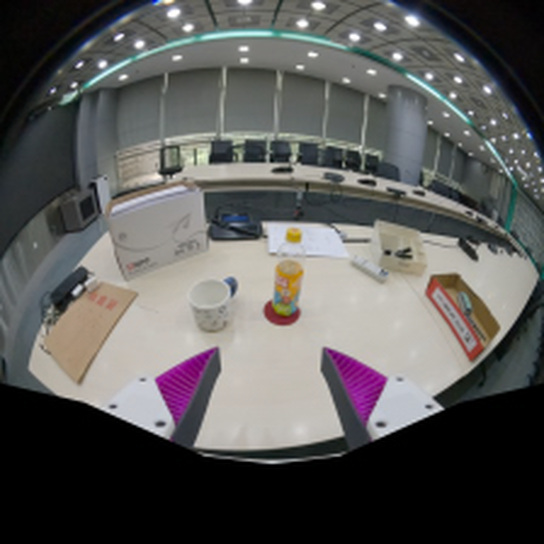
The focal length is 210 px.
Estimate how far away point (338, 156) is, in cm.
481.4
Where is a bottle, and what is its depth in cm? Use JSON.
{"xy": [290, 268], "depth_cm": 42.2}
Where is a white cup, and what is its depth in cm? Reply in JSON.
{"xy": [212, 319], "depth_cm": 43.0}
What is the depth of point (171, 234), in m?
0.60
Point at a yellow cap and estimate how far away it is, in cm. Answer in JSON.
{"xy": [292, 234], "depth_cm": 38.6}
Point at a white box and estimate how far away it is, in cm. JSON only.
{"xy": [387, 236], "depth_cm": 71.4}
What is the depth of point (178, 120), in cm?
354.8
